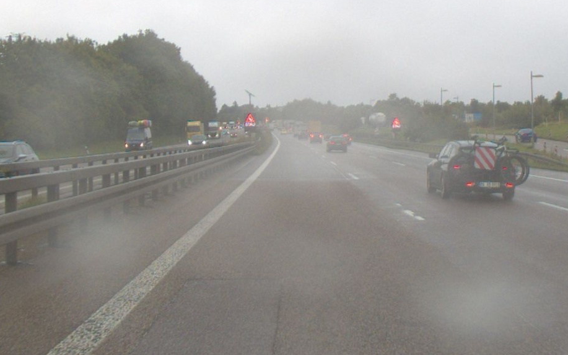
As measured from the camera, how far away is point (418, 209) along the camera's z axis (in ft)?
71.5

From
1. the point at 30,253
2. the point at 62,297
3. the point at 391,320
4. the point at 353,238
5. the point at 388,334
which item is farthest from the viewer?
the point at 353,238

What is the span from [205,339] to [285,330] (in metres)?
0.66

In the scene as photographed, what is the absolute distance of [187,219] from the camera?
61.8ft

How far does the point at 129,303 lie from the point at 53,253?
4317mm

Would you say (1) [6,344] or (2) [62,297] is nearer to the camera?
(1) [6,344]

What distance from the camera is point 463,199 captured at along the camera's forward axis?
77.3 ft

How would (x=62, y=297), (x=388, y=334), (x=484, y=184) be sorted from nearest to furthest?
(x=388, y=334) < (x=62, y=297) < (x=484, y=184)

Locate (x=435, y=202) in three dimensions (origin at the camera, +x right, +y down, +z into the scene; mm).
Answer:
(3615, 568, 23863)

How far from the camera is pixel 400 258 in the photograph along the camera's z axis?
42.1ft

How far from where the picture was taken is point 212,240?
48.7 feet

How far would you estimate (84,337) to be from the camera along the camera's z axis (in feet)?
25.7

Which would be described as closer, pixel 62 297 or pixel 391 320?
pixel 391 320

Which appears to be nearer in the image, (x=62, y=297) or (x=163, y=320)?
(x=163, y=320)

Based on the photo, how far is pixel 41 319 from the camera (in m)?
8.46

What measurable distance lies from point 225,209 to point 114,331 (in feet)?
44.3

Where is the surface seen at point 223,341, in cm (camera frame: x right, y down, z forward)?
(-46, 119, 773)

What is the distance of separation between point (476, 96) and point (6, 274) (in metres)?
14.2

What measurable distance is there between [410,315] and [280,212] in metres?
11.8

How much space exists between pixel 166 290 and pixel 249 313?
1.63 meters

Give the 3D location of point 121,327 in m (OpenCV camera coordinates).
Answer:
(-1.32, 1.16, 8.25)

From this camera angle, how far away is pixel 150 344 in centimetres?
750

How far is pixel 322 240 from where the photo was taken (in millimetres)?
15160
